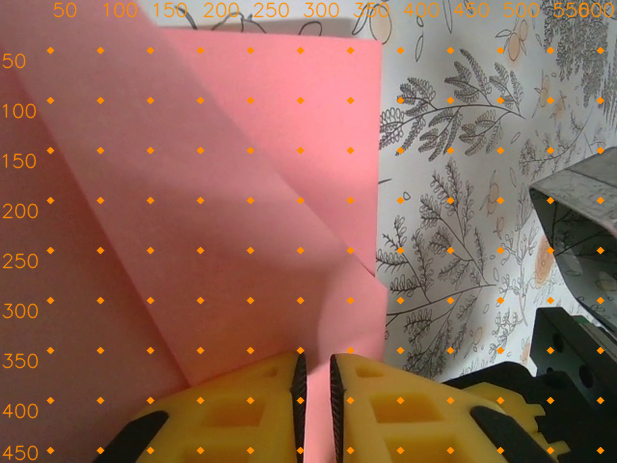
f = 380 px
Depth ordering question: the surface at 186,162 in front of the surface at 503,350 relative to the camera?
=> yep
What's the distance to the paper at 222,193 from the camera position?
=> 7.7 centimeters
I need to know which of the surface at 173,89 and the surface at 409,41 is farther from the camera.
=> the surface at 409,41
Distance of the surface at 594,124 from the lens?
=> 26.8 centimeters
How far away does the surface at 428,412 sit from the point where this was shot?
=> 6.9 centimeters
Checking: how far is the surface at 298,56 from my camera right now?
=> 7.8 centimeters
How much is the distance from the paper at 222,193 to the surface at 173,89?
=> 2.1 centimeters
